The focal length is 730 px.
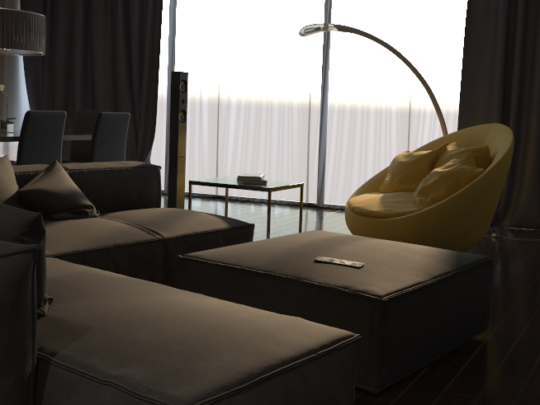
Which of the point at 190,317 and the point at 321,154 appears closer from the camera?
the point at 190,317

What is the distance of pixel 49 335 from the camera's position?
206cm

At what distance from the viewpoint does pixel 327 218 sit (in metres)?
7.11

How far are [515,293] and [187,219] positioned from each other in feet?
6.54

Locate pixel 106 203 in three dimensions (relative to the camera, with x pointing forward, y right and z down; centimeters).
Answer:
(431, -94, 0)

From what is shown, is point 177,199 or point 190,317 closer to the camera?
point 190,317

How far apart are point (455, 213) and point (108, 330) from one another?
9.89 feet

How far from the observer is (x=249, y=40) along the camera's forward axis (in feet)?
26.2

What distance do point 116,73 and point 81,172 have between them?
14.7 feet

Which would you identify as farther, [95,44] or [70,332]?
[95,44]

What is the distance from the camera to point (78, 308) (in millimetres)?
2234

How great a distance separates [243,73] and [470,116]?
8.57 ft

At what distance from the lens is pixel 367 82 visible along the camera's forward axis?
7.41 meters

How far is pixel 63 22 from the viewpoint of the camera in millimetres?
8621

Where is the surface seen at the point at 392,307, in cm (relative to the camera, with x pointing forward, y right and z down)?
(267, 45, 38)

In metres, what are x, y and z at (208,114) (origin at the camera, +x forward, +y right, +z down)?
(8.27, -0.69, -1.01)

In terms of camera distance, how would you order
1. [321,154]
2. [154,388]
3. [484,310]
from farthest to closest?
1. [321,154]
2. [484,310]
3. [154,388]

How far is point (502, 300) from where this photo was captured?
4.12 m

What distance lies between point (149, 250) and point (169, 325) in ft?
4.94

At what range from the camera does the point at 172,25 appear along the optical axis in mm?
8330

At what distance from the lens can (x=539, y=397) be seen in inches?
107

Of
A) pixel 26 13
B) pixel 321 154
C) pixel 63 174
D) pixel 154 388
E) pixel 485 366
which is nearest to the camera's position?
pixel 154 388

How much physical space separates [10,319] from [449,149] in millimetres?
4119
